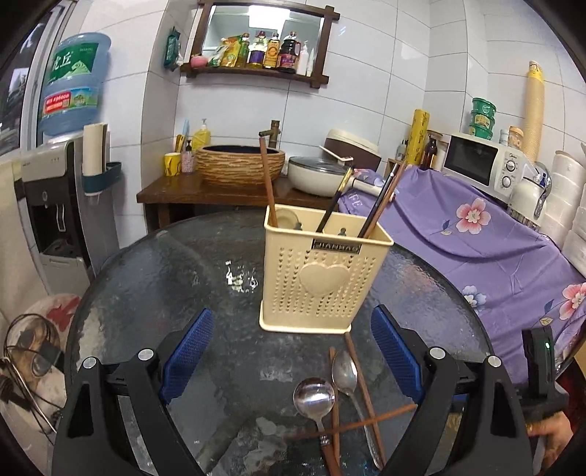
Q: How far away from the viewer does the pot at (319, 176) sit? Use cm.
A: Approximately 80.7 cm
Q: I'm trying to figure out if the woven basin at (238, 165) or the cream perforated utensil holder at (324, 278) is closer to the camera. Which?
A: The cream perforated utensil holder
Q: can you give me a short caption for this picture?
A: utensils and a cream holder on a dark table
Q: Is the purple flowered cloth at (476, 238) more distant from the camera than 30 cm?
A: Yep
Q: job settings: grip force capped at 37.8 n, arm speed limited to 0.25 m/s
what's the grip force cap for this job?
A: 37.8 n
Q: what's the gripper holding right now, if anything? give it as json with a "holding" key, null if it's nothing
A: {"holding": null}
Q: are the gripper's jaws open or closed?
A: the gripper is open, with its two blue-padded fingers spread apart.
Q: Pixel (353, 138) is how far from the camera? Use cm.
A: Approximately 99.5 cm
